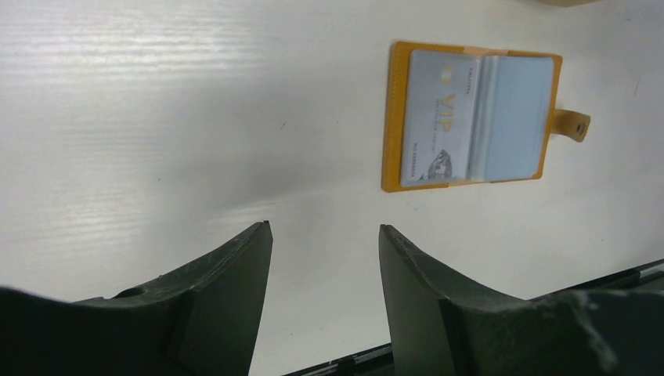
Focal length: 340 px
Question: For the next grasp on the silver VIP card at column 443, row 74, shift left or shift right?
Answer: right

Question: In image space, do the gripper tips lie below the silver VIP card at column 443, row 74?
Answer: yes

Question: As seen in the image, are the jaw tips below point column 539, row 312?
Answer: no

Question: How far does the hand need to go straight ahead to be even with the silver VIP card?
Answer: 132 millimetres

